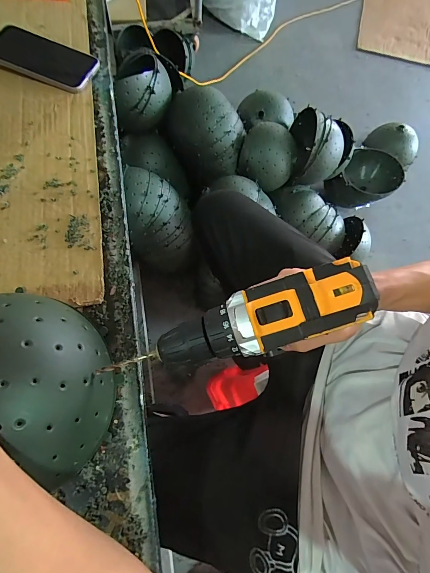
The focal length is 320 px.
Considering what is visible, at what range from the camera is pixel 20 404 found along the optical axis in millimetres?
255

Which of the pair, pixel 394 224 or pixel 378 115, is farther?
pixel 378 115

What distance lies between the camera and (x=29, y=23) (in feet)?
1.86

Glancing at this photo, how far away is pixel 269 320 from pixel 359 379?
21.6 centimetres

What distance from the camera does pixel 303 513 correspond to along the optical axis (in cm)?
37.2

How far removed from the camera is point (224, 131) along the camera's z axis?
96.8cm

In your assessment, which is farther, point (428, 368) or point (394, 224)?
point (394, 224)

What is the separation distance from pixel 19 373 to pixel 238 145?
0.92 metres

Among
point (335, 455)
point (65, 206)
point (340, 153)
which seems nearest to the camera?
point (335, 455)

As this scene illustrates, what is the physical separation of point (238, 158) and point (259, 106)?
0.736ft

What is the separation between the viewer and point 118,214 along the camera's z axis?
0.43 meters

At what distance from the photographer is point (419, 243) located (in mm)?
1313

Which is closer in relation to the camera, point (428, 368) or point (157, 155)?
point (428, 368)

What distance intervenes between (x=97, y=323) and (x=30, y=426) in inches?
5.33

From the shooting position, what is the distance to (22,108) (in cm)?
48.8

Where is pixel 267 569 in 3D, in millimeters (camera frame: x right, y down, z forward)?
(59, 316, 364)

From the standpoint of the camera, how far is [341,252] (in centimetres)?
125.1

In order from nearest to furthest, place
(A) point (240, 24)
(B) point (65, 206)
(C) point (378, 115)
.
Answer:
1. (B) point (65, 206)
2. (C) point (378, 115)
3. (A) point (240, 24)

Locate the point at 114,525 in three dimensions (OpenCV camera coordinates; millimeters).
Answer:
(-96, 228, 306)

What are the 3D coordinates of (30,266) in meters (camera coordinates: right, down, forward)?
(-0.226, -0.025, 0.391)

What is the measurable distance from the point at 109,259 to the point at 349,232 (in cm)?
105.1

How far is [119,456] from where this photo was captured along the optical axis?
32.8 cm

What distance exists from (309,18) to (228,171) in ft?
4.87
